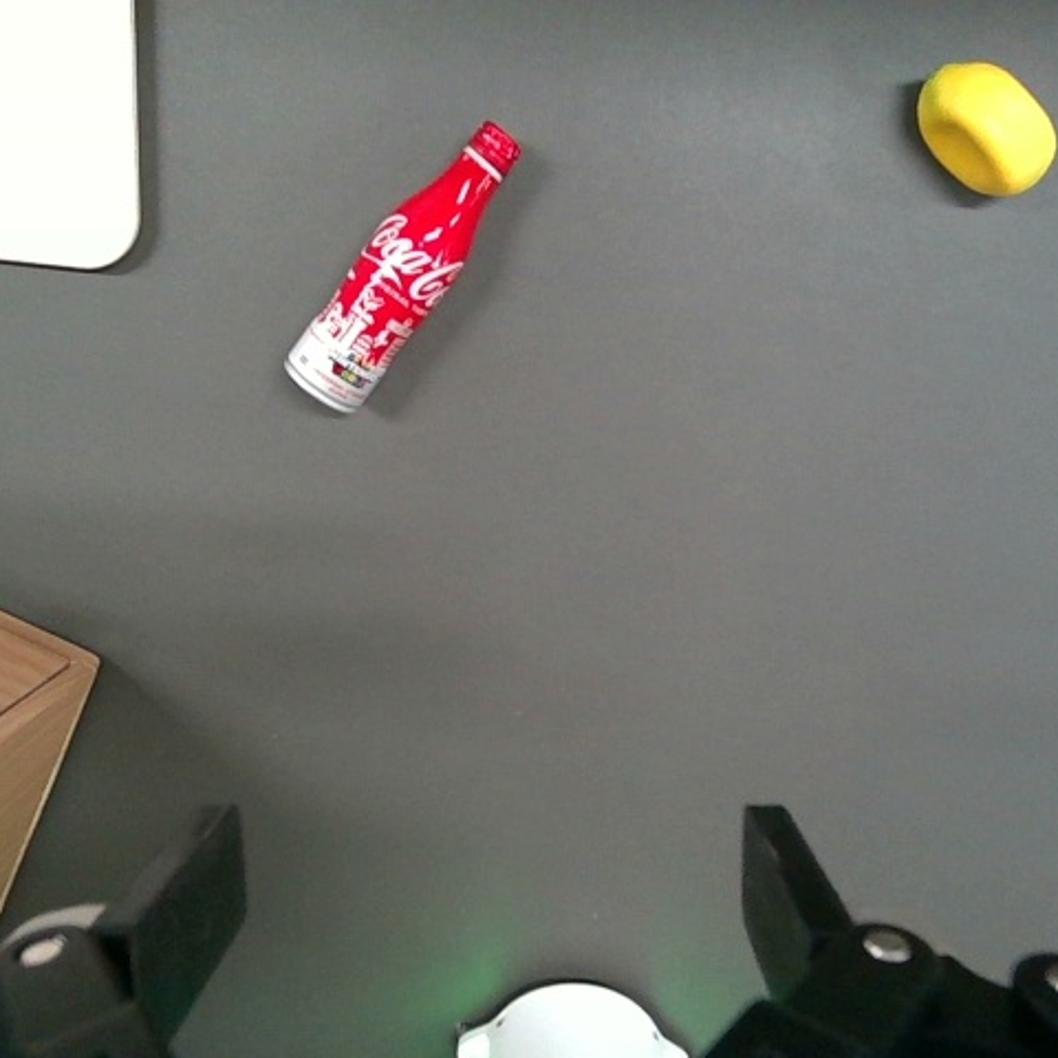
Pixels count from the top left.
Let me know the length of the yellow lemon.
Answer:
8.4 cm
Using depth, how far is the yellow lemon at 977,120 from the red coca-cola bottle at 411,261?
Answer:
32.1 cm
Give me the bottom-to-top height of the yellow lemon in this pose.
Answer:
4.6 cm
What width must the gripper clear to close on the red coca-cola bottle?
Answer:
4.9 cm
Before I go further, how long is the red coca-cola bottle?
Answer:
18.4 cm
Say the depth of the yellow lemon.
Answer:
46.0 cm
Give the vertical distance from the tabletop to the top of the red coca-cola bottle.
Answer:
5.1 cm
